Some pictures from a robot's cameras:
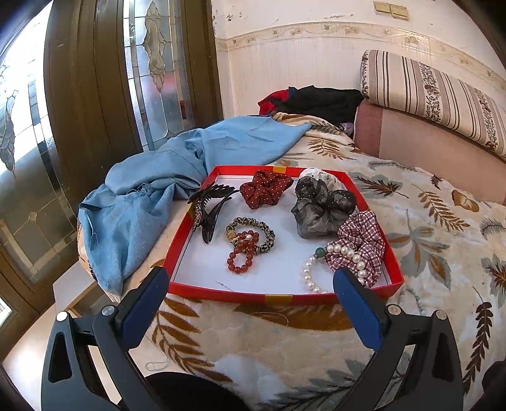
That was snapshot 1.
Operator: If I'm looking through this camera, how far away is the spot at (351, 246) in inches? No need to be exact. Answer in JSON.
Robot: {"result_in": 8}
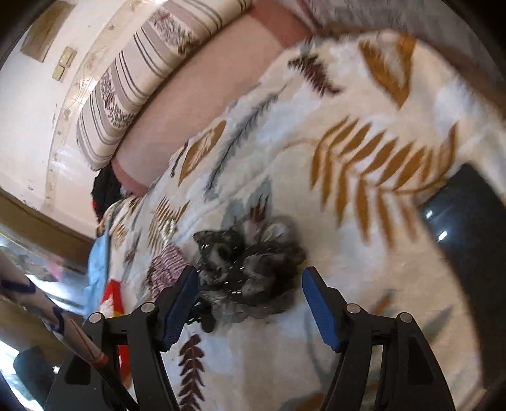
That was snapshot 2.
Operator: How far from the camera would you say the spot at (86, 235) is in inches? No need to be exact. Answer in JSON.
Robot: {"result_in": 43}
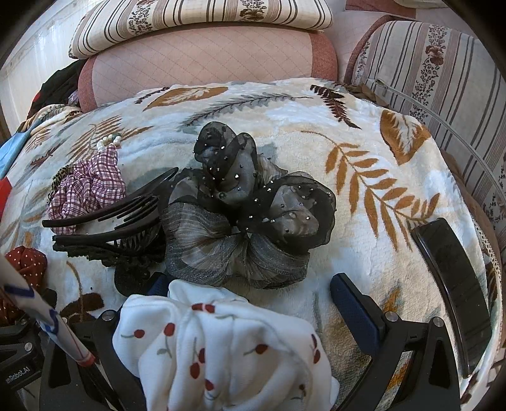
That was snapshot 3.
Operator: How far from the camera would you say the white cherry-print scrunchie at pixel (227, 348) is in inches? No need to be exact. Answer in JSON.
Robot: {"result_in": 2}
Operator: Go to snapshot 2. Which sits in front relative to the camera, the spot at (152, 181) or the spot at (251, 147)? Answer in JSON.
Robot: {"result": "spot at (251, 147)"}
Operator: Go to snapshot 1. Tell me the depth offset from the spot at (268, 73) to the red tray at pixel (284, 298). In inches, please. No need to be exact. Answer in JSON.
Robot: {"result_in": -30}
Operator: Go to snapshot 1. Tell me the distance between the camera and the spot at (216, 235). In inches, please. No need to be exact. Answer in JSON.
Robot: {"result_in": 10}
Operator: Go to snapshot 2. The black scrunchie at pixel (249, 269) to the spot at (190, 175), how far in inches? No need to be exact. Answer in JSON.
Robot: {"result_in": 11}
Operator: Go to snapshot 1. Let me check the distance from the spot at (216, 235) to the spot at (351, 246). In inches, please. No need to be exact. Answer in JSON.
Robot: {"result_in": 7}
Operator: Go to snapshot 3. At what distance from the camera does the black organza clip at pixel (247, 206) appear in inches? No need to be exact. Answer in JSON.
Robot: {"result_in": 3}
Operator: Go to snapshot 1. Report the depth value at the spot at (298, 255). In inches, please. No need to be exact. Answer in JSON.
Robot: {"result_in": 9}
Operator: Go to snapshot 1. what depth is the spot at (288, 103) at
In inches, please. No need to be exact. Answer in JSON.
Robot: {"result_in": 31}
